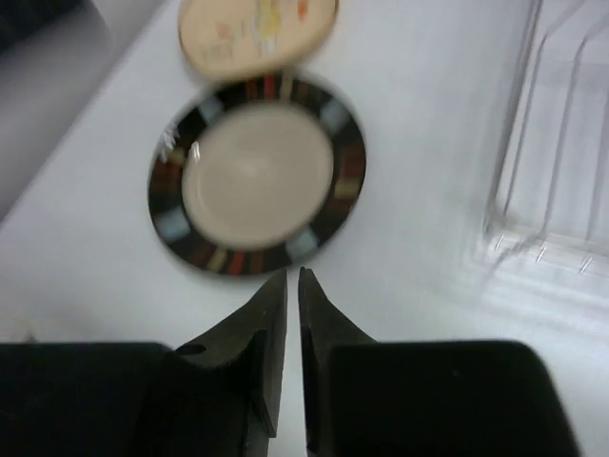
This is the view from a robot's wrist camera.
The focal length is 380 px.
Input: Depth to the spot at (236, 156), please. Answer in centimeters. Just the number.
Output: 39.3
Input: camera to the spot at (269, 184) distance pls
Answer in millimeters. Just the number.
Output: 371
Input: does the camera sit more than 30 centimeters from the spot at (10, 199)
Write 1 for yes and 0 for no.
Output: 1
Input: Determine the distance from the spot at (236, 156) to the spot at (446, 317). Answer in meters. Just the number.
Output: 0.254
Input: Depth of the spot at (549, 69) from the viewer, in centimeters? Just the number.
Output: 33.7
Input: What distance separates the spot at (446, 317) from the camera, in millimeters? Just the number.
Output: 296
